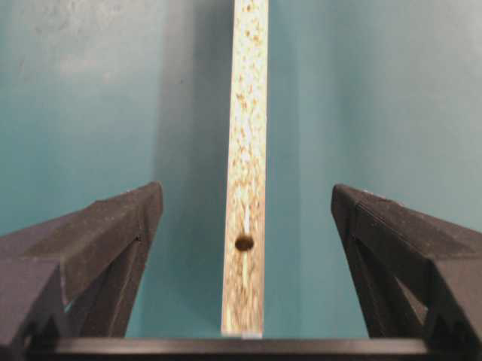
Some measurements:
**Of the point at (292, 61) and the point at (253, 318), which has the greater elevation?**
the point at (253, 318)

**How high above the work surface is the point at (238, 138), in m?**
0.050m

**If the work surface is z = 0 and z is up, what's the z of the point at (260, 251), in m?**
0.051m

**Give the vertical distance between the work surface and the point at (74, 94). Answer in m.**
0.000m

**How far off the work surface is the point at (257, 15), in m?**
0.050m

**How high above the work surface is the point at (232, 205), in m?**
0.051m

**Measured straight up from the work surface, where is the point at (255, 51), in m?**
0.051m

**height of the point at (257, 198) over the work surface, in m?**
0.051m

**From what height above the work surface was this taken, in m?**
0.231m

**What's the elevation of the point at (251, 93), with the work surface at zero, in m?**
0.050m

